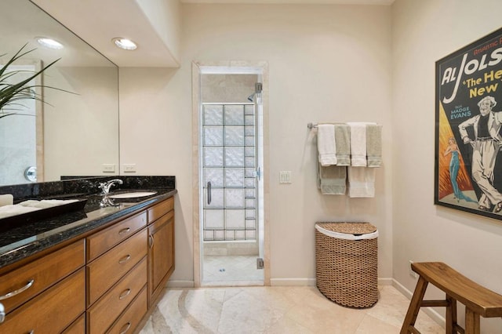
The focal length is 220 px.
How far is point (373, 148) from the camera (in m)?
1.955
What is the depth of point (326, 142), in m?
1.953
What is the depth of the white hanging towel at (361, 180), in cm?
200.4
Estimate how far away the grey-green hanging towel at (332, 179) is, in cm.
201.0
